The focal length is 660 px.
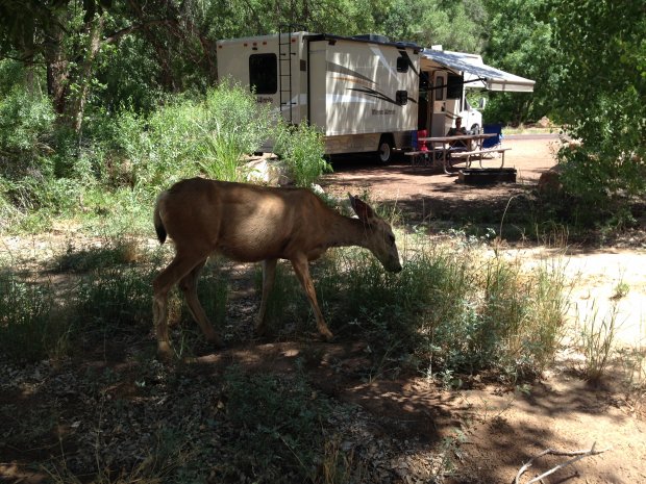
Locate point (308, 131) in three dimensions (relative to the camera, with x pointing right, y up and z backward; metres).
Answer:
(-0.30, 2.32, -13.83)

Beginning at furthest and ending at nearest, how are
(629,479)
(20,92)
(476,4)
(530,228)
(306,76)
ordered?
1. (476,4)
2. (306,76)
3. (20,92)
4. (530,228)
5. (629,479)

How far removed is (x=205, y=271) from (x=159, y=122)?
5.31 metres

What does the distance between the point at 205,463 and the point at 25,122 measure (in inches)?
335

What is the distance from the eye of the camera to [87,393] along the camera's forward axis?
4.40m

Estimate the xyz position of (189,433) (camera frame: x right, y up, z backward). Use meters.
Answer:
(-0.79, -1.14, -3.90)

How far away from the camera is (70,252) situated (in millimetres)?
7680

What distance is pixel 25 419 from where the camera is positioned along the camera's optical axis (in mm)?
4070

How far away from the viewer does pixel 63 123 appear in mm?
11898

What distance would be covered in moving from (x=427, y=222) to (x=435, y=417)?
631 centimetres

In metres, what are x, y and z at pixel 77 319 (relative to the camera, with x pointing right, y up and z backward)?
(-2.00, -0.63, -5.36)

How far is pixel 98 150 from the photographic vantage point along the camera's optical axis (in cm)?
1097

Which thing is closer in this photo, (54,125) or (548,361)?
(548,361)

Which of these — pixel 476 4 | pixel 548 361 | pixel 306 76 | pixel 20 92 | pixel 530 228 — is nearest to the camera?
pixel 548 361

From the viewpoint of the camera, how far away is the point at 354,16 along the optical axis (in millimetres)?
22328

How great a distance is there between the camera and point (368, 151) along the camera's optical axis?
19250 millimetres

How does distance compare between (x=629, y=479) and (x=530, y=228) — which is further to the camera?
(x=530, y=228)

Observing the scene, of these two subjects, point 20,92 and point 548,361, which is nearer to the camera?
point 548,361

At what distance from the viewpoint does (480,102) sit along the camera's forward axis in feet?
75.5

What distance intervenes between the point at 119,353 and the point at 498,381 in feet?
9.38

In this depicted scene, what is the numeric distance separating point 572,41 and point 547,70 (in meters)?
24.6

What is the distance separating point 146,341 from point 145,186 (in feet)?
19.4

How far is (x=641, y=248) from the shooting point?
8539mm
